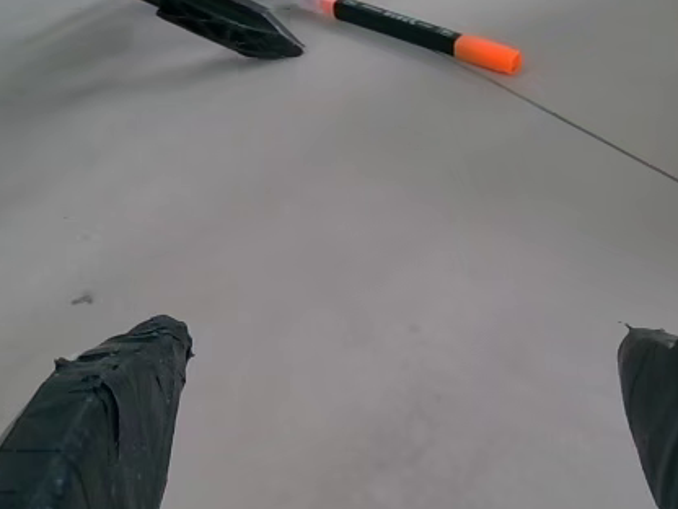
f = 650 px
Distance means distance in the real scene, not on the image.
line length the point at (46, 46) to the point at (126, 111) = 9.9 centimeters
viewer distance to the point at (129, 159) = 30.1 centimeters
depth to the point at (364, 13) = 33.8 centimeters
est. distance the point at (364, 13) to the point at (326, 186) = 12.0 centimeters
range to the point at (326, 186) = 26.8 centimeters
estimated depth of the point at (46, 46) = 38.3 centimeters
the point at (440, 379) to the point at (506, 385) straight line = 2.0 centimeters
